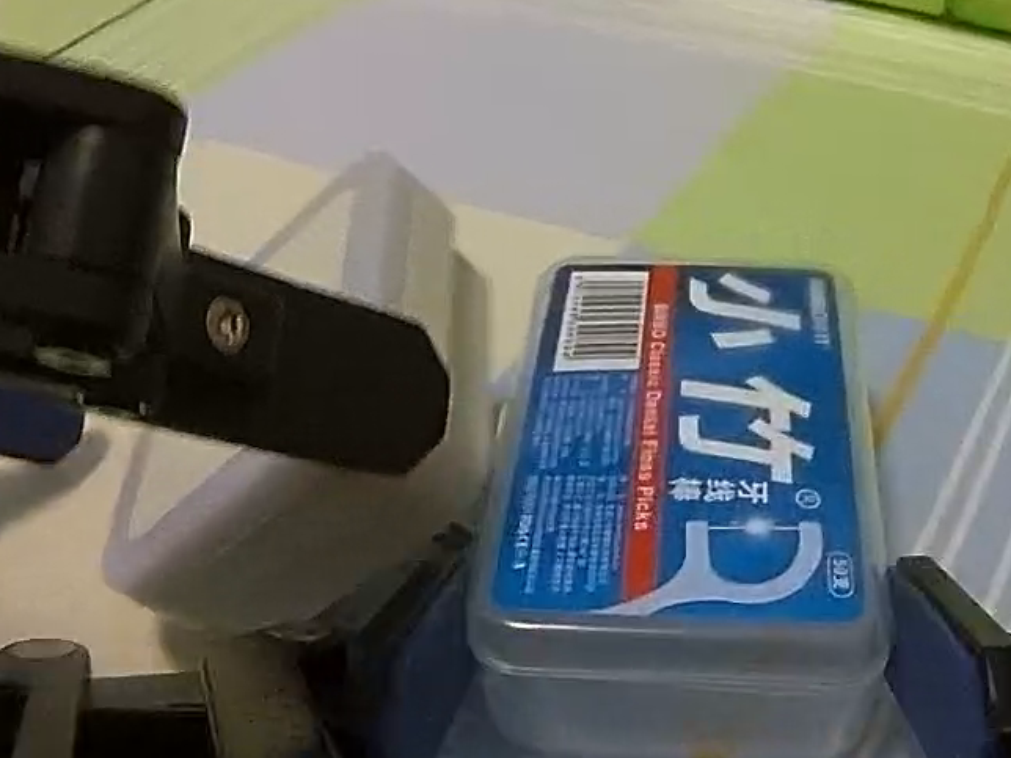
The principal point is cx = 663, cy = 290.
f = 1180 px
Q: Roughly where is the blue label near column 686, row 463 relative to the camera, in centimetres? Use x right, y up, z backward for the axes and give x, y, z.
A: (0.1, -2.3, -16.1)
